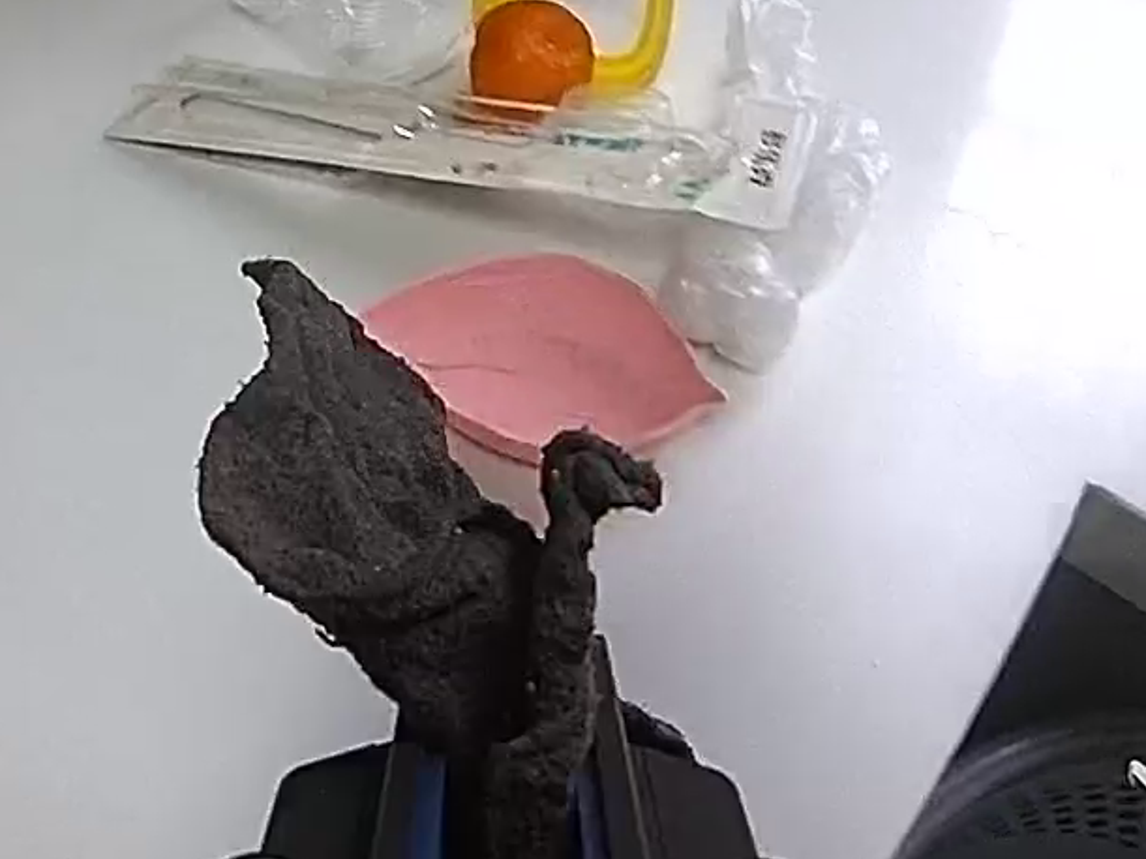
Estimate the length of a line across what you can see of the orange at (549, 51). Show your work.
Actual size ≈ 4.0 cm
Edge pixels: (473, 43), (592, 57)
Size in the image = √((592 − 473)² + (57 − 43)²) = 120 px
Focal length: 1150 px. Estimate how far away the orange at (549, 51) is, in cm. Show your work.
Depth = focal length × actual size ÷ size in the image = 1150 × 4.0 ÷ 120 = 38.3 cm
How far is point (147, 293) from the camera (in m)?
0.339
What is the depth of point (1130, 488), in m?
0.305
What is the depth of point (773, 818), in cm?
24.6
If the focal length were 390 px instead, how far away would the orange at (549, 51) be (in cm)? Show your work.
Depth = focal length × actual size ÷ size in the image = 390 × 4.0 ÷ 120 = 13.0 cm
